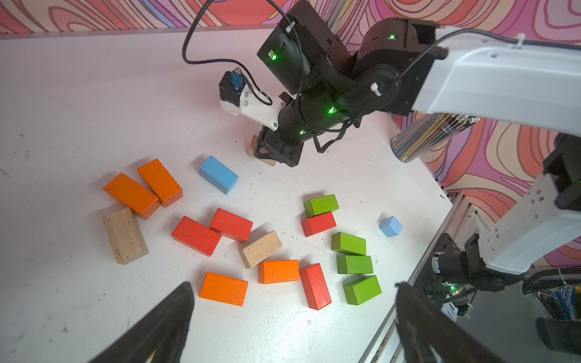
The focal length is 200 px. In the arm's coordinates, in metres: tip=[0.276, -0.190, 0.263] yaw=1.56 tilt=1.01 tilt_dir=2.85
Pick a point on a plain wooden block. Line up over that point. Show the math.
Plain wooden block: pixel (122, 226)
Where the gripper would land: (225, 292)
Error right in the picture ≈ -0.137 m
Error up in the picture ≈ 0.069 m
Picture right, in the arm's axes = (cos(yaw), sin(yaw)) = (cos(1.56), sin(1.56)) = (0.011, 1.000)
Picture up, in the arm's axes = (-sin(yaw), cos(yaw)) = (-1.000, 0.011)
Move = error right × picture right + error up × picture up = -0.137 × (0.011, 1.000) + 0.069 × (-1.000, 0.011) = (-0.071, -0.136) m
Goal = tip + move = (0.276, -0.190) + (-0.071, -0.136) = (0.205, -0.326) m
Length of the move = √((-0.071)² + (-0.136)²) = 0.153 m
Lined up already (within 0.02 m)? 0.153 ≥ 0.02, so no
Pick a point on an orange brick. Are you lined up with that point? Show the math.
Orange brick: pixel (122, 188)
Where the gripper would land: (225, 292)
Error right in the picture ≈ -0.151 m
Error up in the picture ≈ 0.115 m
Picture right, in the arm's axes = (cos(yaw), sin(yaw)) = (cos(1.56), sin(1.56)) = (0.011, 1.000)
Picture up, in the arm's axes = (-sin(yaw), cos(yaw)) = (-1.000, 0.011)
Move = error right × picture right + error up × picture up = -0.151 × (0.011, 1.000) + 0.115 × (-1.000, 0.011) = (-0.117, -0.150) m
Goal = tip + move = (0.276, -0.190) + (-0.117, -0.150) = (0.159, -0.340) m
Length of the move = √((-0.117)² + (-0.150)²) = 0.190 m
Lined up (within 0.02 m)? 0.190 ≥ 0.02, so no
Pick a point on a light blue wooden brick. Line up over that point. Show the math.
Light blue wooden brick: pixel (221, 177)
Where the gripper would land: (225, 292)
Error right in the picture ≈ -0.030 m
Error up in the picture ≈ 0.159 m
Picture right, in the arm's axes = (cos(yaw), sin(yaw)) = (cos(1.56), sin(1.56)) = (0.011, 1.000)
Picture up, in the arm's axes = (-sin(yaw), cos(yaw)) = (-1.000, 0.011)
Move = error right × picture right + error up × picture up = -0.030 × (0.011, 1.000) + 0.159 × (-1.000, 0.011) = (-0.159, -0.028) m
Goal = tip + move = (0.276, -0.190) + (-0.159, -0.028) = (0.117, -0.218) m
Length of the move = √((-0.159)² + (-0.028)²) = 0.161 m
Lined up already (within 0.02 m)? 0.161 ≥ 0.02, so no
